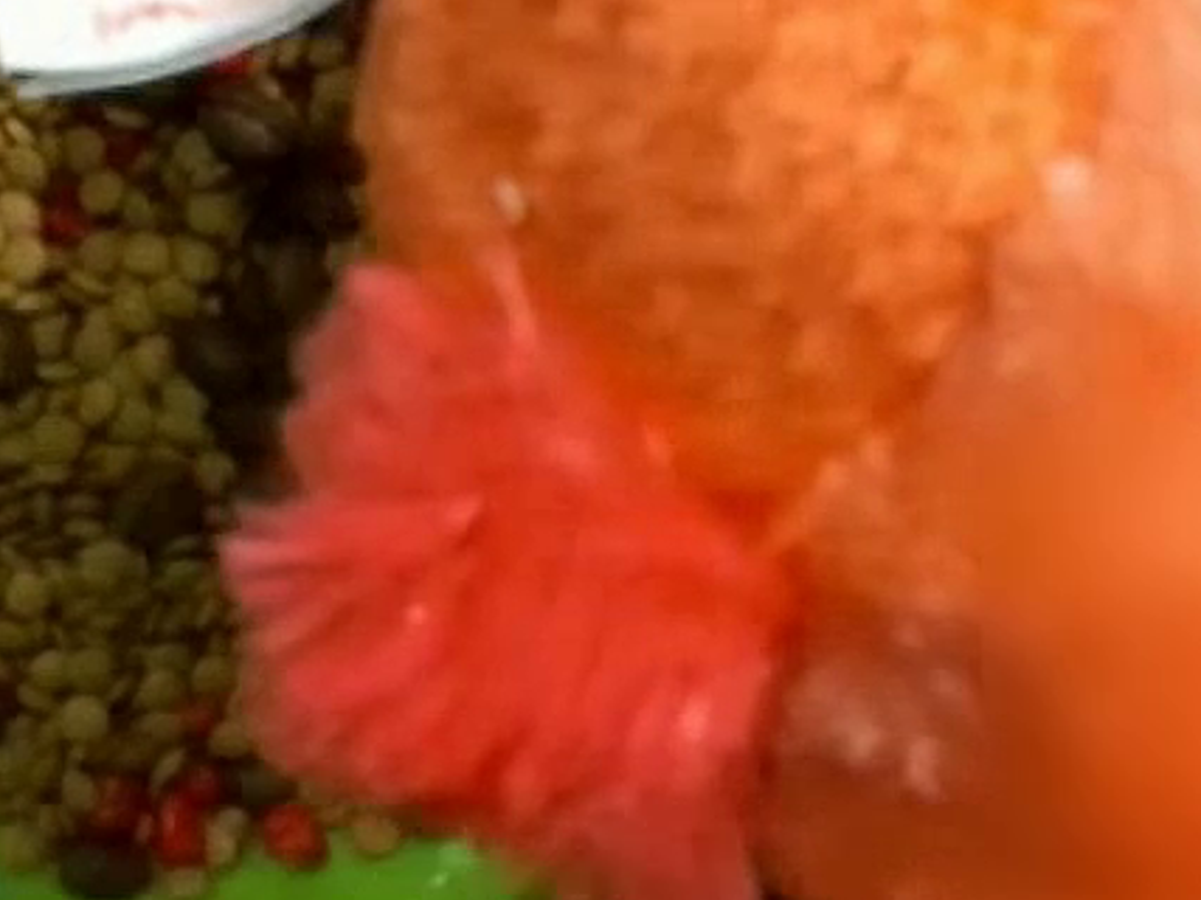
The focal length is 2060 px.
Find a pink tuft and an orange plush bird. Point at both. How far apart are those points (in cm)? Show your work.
Pink tuft: at (507, 600), depth ≈ 12.0 cm
Orange plush bird: at (971, 535), depth ≈ 11.3 cm
Gap across the image ≈ 2.6 cm
Depth gap = 12.0 - 11.3 = 0.7 cm
Total distance = √(gap across the image² + depth gap²) = √(2.6² + 0.7²) = 2.7 cm
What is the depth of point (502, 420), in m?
0.119
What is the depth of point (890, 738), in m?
0.120
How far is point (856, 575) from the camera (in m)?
0.117
